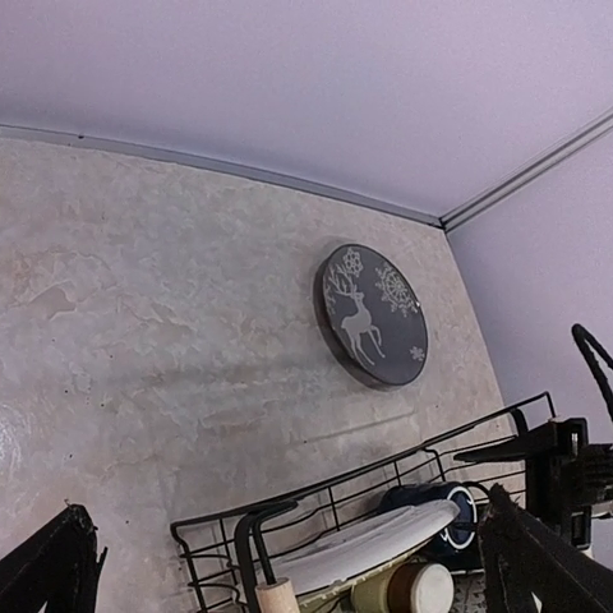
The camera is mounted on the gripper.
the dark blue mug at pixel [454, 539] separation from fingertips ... 41 cm
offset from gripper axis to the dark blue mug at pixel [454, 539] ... right 18 cm / down 31 cm
